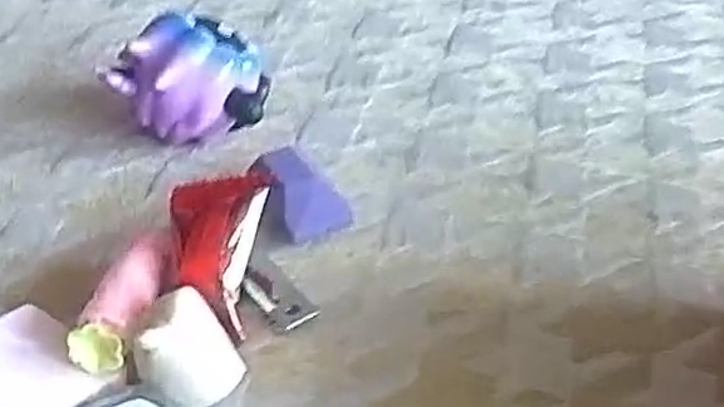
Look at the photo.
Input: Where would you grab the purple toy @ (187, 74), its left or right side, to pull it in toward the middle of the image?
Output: right
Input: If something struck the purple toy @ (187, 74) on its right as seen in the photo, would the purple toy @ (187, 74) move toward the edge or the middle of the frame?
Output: the edge
